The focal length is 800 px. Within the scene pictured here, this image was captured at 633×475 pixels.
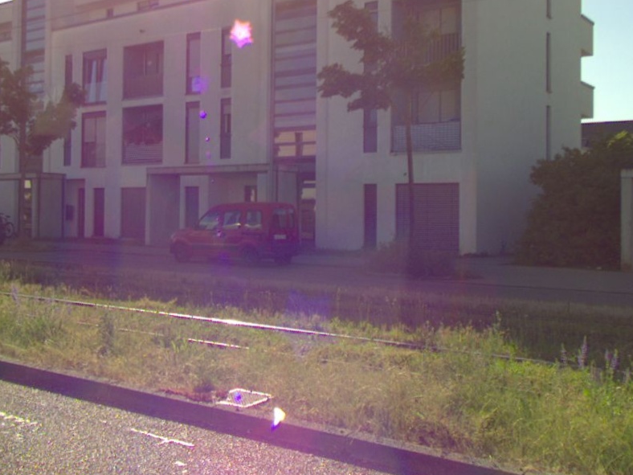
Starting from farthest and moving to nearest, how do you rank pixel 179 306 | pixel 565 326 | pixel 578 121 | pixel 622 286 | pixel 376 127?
pixel 578 121 > pixel 376 127 > pixel 622 286 > pixel 179 306 > pixel 565 326

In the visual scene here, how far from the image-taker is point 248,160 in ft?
102

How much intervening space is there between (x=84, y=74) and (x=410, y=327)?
2963 centimetres

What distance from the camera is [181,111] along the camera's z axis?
32901 mm

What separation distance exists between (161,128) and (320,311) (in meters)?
22.4

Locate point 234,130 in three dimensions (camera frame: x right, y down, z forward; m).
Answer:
(-3.27, -4.11, 31.37)

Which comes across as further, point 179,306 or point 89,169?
point 89,169

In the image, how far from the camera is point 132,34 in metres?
34.3

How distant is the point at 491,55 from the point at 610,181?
6.32 metres

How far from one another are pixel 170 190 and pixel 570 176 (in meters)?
14.2

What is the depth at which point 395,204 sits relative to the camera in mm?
27910

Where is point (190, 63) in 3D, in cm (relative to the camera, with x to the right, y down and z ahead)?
(-521, -701, 3268)

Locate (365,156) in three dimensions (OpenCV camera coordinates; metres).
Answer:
(1.66, -2.78, 28.35)

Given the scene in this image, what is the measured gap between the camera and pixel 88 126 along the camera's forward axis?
3609 cm

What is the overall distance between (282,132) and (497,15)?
8485 mm

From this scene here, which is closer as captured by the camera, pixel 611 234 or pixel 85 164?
pixel 611 234

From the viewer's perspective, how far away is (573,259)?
2301cm

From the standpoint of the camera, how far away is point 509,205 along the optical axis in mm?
28873

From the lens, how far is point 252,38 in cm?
3082

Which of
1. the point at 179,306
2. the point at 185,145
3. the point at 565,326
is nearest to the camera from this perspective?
the point at 565,326

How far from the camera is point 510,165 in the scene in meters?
28.8

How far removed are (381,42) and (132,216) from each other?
18.5 metres

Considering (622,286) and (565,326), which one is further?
(622,286)
